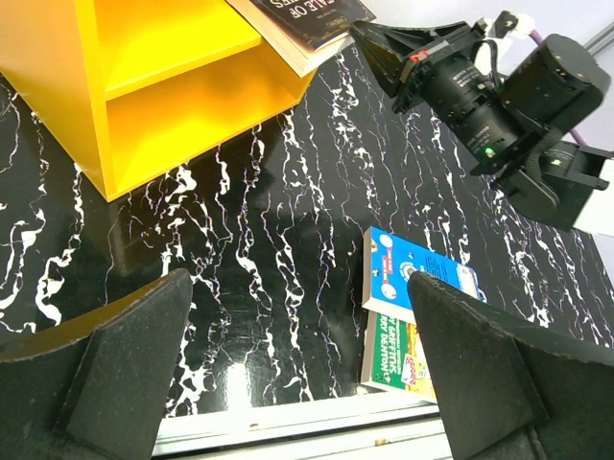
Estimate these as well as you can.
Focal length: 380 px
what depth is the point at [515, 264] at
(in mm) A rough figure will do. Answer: 690 millimetres.
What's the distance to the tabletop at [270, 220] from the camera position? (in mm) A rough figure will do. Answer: 528 millimetres.
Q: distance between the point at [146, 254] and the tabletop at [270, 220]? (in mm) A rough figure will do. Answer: 168 millimetres.
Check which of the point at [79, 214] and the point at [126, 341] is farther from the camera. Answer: The point at [79, 214].
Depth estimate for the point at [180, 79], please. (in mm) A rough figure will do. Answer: 543 millimetres.
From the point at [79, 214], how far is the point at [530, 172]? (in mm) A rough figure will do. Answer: 482 millimetres.
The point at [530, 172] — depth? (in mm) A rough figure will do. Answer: 340 millimetres.
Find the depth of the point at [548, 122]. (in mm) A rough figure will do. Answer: 324 millimetres.
